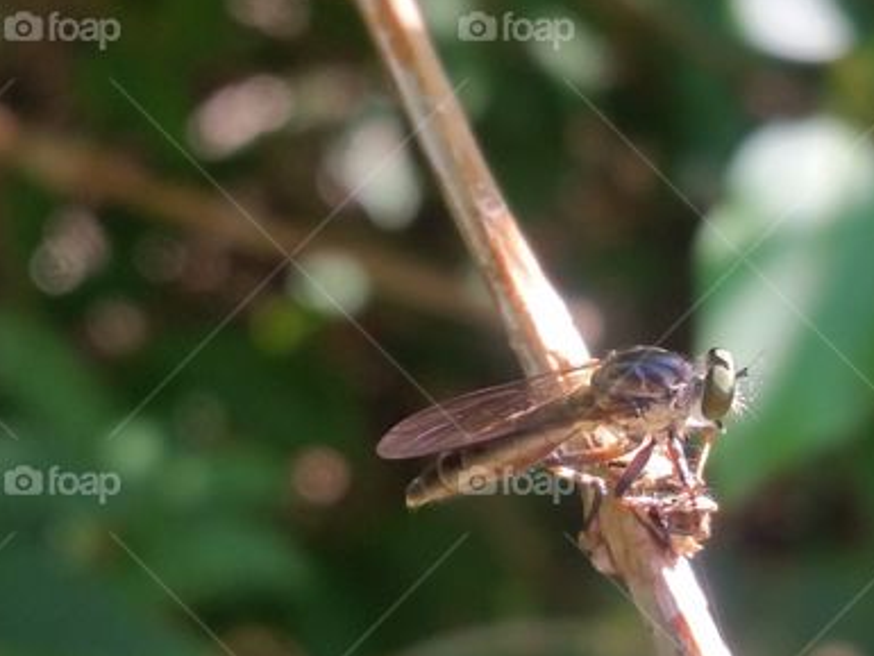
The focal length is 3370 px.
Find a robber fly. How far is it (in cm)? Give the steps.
Pixel: (584, 434)
Opposite edges: (380, 446), (723, 425)
Apparent size = √((723 - 380)² + (446 - 425)²) = 344 px
Physical size ≈ 1.7 cm
Depth = focal length × physical size / apparent size = 3370 × 1.7 / 344 = 16.7 cm
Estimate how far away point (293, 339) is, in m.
0.30
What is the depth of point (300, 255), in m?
0.29
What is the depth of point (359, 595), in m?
0.29
